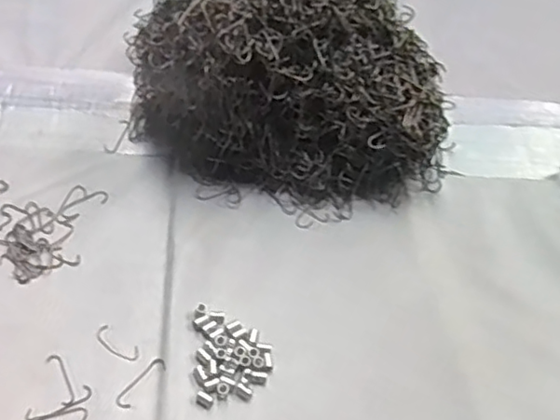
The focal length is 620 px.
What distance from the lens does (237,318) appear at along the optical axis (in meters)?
0.472

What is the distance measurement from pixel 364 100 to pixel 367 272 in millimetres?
145

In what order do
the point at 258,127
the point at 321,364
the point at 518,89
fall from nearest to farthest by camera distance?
the point at 321,364 < the point at 258,127 < the point at 518,89

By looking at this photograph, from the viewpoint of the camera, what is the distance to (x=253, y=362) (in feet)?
1.473

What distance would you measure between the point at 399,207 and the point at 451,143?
10.0 cm

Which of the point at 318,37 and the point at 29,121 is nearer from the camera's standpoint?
the point at 318,37

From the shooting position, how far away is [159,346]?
0.453 meters

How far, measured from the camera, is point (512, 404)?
0.468 metres

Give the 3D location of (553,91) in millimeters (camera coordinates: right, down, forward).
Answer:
(299, -128, 718)

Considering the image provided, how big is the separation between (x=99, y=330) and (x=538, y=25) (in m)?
0.623

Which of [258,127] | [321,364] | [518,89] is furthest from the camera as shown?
[518,89]

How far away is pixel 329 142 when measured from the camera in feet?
1.775

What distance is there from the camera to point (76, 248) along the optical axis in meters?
0.496

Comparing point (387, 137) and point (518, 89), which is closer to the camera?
point (387, 137)

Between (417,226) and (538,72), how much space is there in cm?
29.2

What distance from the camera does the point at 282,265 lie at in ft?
1.684

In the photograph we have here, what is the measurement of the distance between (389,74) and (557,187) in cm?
20.6

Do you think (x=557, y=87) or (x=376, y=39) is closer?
(x=376, y=39)

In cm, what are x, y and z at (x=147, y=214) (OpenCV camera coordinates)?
(-11.5, 0.4, 52.6)

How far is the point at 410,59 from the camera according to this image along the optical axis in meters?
0.563

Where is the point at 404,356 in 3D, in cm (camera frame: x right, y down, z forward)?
(9.7, 11.5, 48.5)

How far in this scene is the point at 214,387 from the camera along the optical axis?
43.5cm

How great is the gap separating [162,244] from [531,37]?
51.7cm
